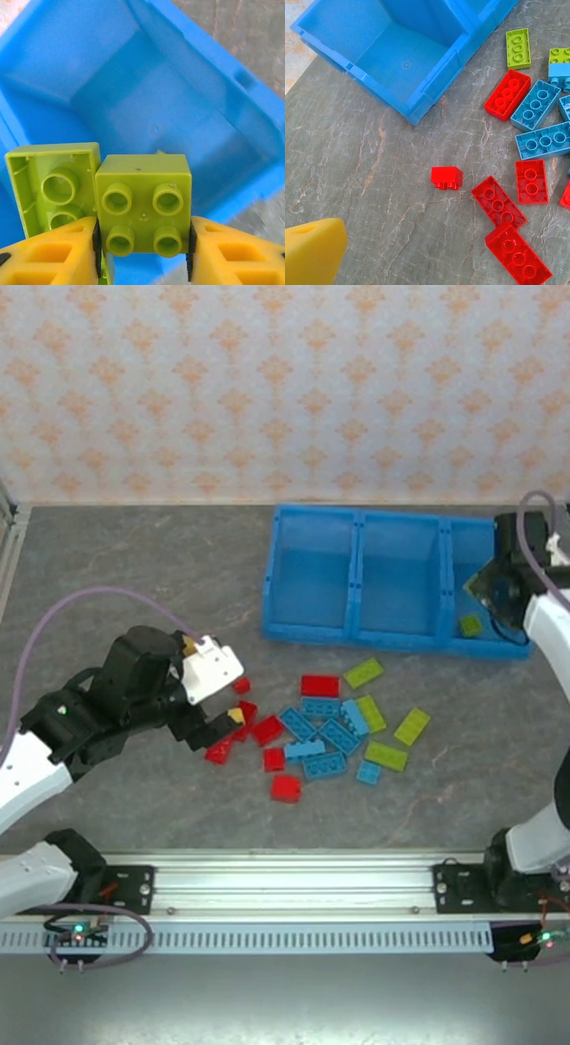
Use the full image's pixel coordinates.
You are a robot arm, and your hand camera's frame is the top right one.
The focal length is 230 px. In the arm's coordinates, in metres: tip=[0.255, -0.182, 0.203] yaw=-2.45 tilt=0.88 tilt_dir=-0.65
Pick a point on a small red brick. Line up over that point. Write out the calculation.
Small red brick: at (447, 177)
Going straight down, the gripper lands at: (504, 235)
Offset right in the image ≈ -0.064 m
Offset up in the image ≈ 0.066 m
Image right, in the arm's axes = (cos(yaw), sin(yaw)) = (cos(-2.45), sin(-2.45)) = (-0.770, -0.638)
Image up, in the arm's axes = (-sin(yaw), cos(yaw)) = (0.638, -0.770)
Move = offset right × image right + offset up × image up = -0.064 × (-0.770, -0.638) + 0.066 × (0.638, -0.770) = (0.091, -0.010) m
New position = tip + move = (0.255, -0.182) + (0.091, -0.010) = (0.346, -0.192) m
Length of the move = √(0.091² + (-0.010)²) = 0.092 m
Lined up to begin with (within 0.02 m)? 0.092 ≥ 0.02, so no
